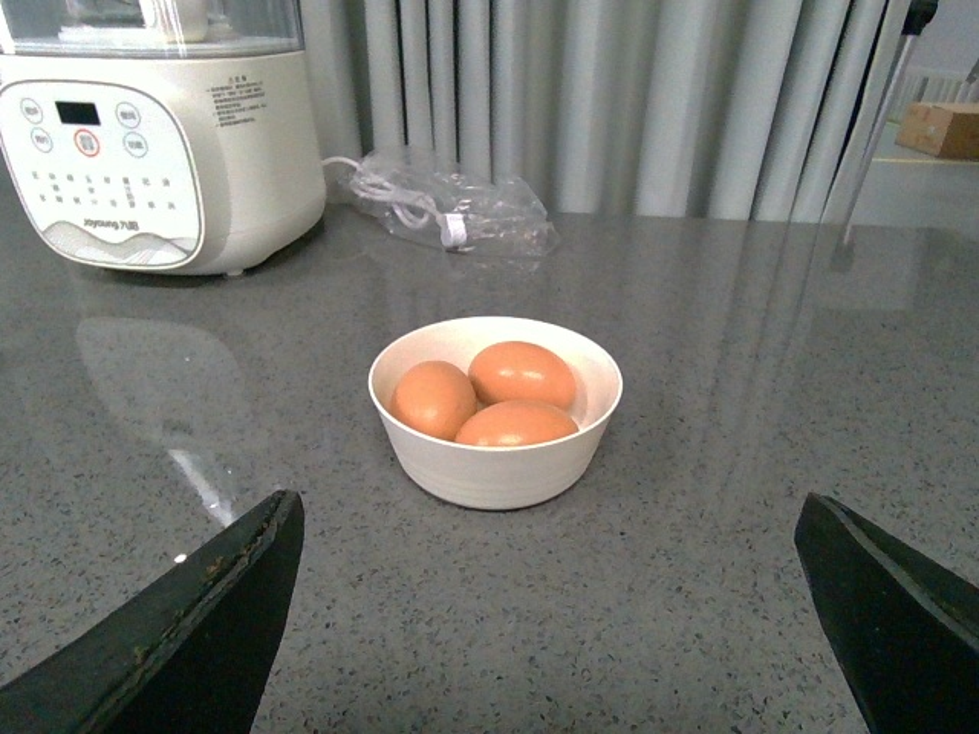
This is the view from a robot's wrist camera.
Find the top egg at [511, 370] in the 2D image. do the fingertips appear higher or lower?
lower
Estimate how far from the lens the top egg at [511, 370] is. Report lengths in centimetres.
30.9
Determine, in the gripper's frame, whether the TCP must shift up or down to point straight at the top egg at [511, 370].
down
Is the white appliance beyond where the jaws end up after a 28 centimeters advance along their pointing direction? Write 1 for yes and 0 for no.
1
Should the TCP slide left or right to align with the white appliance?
left
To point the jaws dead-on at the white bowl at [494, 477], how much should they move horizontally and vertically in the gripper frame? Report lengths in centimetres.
left: 0.7; down: 9.2
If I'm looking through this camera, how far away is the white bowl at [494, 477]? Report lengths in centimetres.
25.0
